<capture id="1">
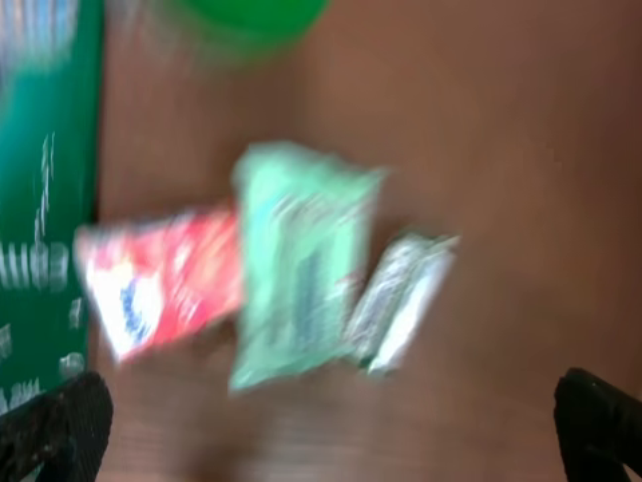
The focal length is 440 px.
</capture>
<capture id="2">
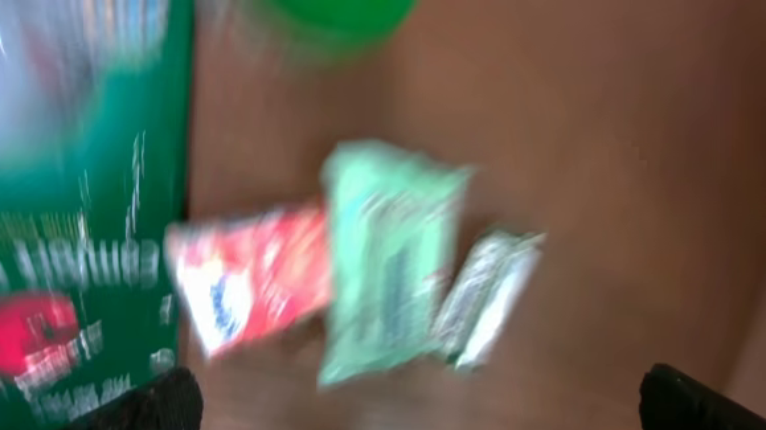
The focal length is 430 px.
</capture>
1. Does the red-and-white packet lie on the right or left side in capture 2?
left
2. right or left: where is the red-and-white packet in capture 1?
left
